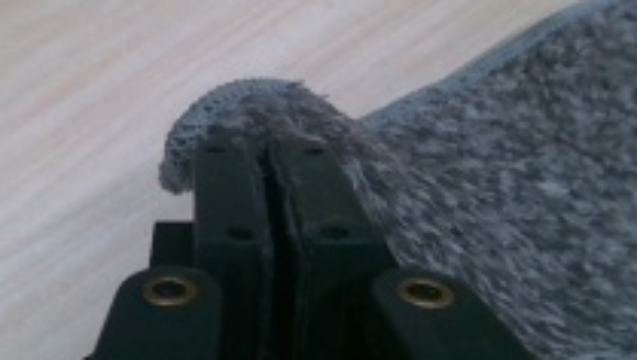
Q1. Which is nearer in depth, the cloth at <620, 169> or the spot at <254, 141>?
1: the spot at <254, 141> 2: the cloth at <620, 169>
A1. 1

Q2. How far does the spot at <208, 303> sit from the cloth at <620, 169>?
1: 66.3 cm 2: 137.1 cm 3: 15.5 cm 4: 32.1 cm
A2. 3

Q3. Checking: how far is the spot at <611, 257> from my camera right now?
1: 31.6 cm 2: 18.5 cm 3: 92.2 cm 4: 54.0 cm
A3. 2

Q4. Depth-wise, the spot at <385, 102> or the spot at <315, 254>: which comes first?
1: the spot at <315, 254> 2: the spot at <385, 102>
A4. 1

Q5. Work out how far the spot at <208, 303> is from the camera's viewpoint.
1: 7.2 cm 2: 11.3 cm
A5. 1

